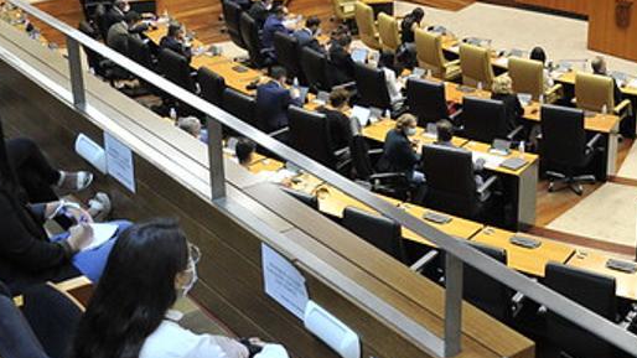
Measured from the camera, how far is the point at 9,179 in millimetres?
3737

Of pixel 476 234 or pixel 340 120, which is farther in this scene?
pixel 340 120

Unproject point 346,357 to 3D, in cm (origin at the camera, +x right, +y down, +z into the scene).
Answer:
(10, 57, 326)

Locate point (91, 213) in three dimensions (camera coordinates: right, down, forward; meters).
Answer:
(-0.98, 0.14, 4.57)

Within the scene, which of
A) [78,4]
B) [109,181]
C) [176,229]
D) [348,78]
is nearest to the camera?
[176,229]

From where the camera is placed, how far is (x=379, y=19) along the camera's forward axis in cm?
1209

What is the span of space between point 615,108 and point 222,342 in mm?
7583

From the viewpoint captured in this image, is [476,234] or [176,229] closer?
[176,229]

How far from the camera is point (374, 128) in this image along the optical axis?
28.7 ft

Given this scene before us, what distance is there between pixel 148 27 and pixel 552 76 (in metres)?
4.44

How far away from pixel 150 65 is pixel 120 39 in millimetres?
393

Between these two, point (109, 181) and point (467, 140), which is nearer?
point (109, 181)

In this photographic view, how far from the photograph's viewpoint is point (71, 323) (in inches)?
128

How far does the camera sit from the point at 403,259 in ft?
20.7

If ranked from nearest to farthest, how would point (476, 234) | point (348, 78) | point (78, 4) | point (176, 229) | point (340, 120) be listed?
1. point (176, 229)
2. point (476, 234)
3. point (340, 120)
4. point (348, 78)
5. point (78, 4)

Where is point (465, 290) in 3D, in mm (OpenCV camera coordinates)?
(890, 674, 6013)

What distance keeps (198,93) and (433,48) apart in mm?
2971

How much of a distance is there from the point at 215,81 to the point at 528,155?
9.26 ft

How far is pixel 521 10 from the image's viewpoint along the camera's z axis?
14.6 m

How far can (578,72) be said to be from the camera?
990 centimetres

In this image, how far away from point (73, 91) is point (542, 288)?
303 centimetres

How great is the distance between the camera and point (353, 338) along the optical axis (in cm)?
321

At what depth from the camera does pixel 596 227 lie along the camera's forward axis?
818 centimetres
